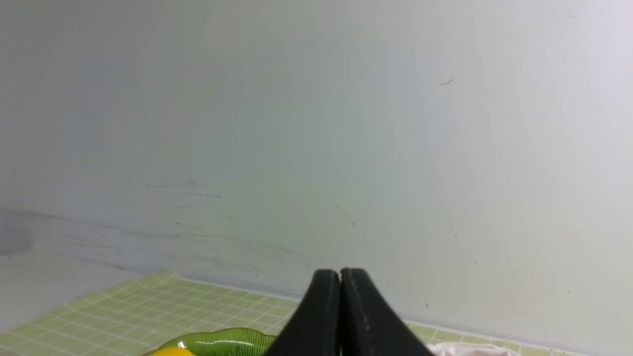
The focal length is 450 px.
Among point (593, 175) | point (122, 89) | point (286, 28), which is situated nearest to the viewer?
point (593, 175)

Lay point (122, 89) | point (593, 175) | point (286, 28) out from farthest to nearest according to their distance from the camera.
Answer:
point (122, 89)
point (286, 28)
point (593, 175)

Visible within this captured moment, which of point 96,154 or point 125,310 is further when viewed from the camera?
point 96,154

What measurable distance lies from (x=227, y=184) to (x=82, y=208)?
1.466 ft

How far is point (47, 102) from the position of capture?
1.12 meters

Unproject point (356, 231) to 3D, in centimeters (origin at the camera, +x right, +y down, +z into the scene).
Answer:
(5.9, 8.8, 87.1)

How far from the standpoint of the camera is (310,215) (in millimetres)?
905

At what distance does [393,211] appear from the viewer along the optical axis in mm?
833

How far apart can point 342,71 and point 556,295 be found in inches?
21.04

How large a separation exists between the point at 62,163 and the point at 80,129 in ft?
0.37

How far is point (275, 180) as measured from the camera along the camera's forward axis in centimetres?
92.0

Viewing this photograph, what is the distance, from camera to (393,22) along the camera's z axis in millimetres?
775

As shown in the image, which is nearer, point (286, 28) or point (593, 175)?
point (593, 175)

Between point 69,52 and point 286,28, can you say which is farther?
point 69,52

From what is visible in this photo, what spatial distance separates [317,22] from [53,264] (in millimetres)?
910

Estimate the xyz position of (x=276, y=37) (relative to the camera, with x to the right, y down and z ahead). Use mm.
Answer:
(-94, -286, 863)

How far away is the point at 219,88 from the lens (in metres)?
0.93

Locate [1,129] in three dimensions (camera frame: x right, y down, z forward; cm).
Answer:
(-86.6, -15.1, 119.9)

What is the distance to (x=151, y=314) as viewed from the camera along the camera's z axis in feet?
2.88

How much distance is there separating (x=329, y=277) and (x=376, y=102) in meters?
0.72

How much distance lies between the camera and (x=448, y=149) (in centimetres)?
77.4

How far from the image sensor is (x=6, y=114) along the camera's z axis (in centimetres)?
118.4

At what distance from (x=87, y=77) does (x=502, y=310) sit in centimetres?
102.9
